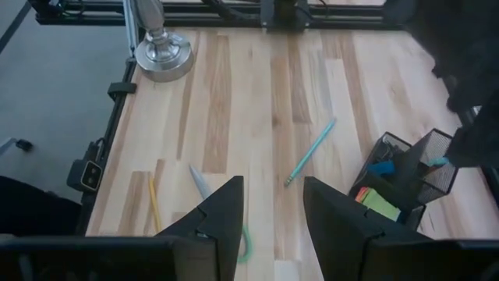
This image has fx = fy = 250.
(1) Robot, is the teal pen at <326, 131> under 0.6m from your finger tips? Answer yes or no.
Solution: yes
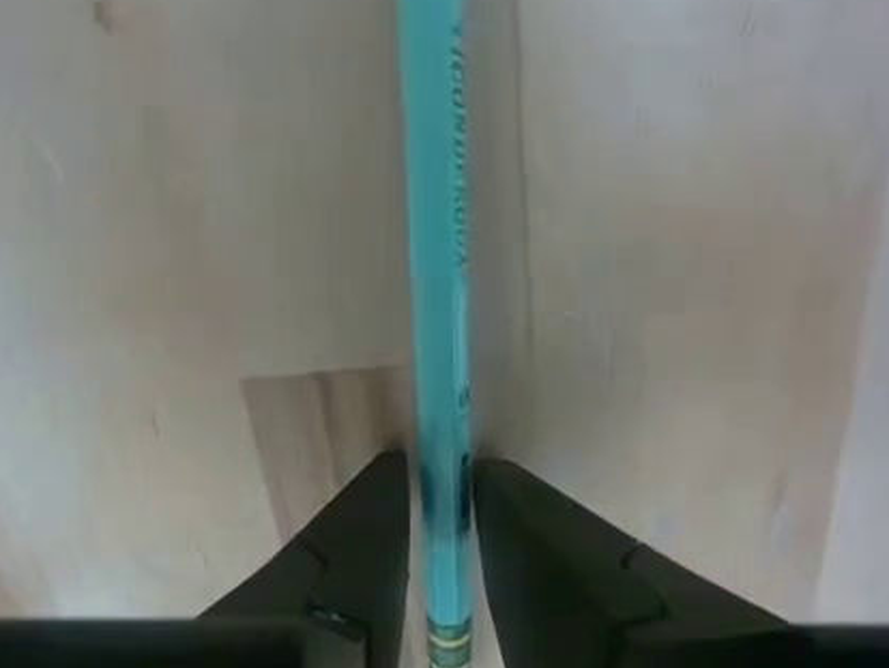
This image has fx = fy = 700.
(2) Robot, is the teal pen at <445, 293> under 0.018m from your finger tips? Answer yes or no.
Solution: no
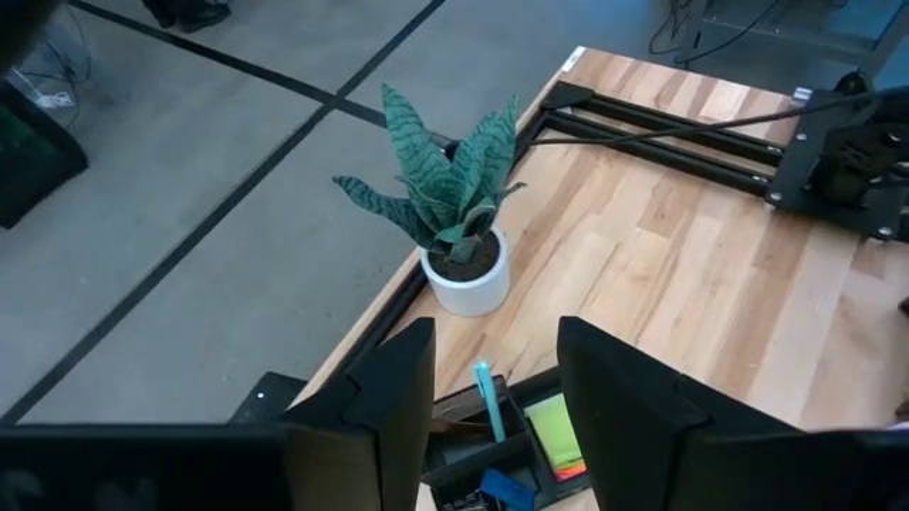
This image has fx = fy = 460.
(3) Robot, is the teal pen at <487, 396> under 0.5m from your finger tips? Answer yes or no.
Solution: yes
